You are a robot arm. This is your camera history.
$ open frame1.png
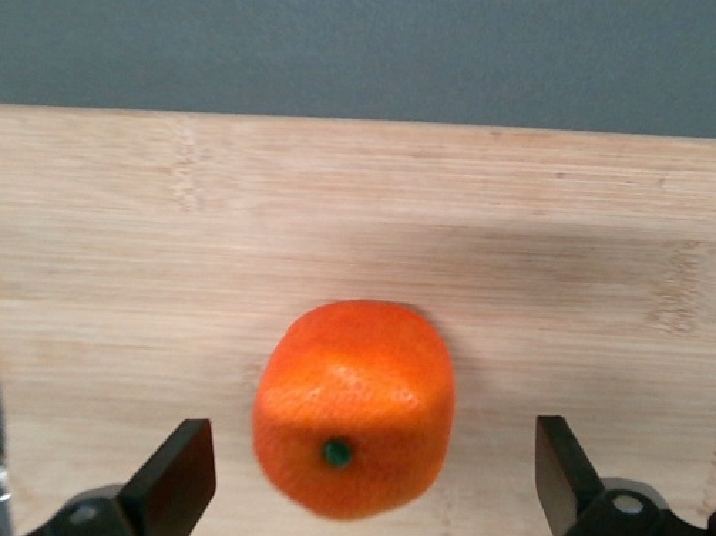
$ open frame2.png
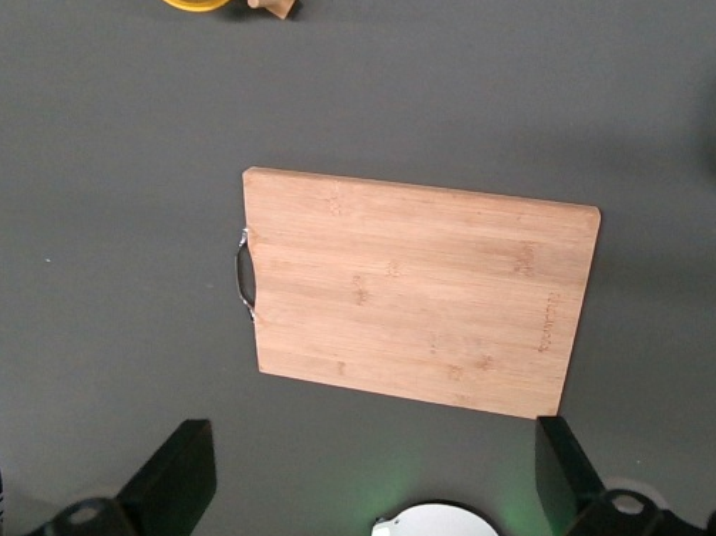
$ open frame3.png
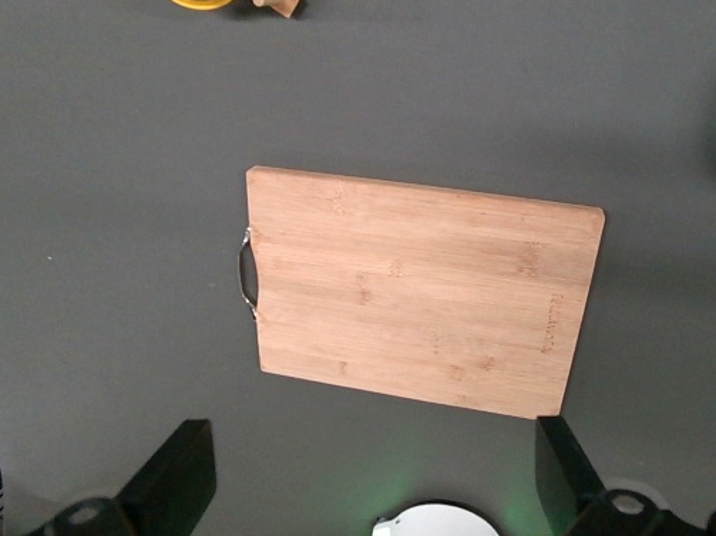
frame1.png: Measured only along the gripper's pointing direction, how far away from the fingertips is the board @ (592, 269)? 4.2 cm
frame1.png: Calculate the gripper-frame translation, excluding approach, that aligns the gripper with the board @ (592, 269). right by 7.7 cm; up by 5.0 cm
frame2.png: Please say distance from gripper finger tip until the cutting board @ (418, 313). 38.7 cm
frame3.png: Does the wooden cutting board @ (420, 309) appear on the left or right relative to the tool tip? right
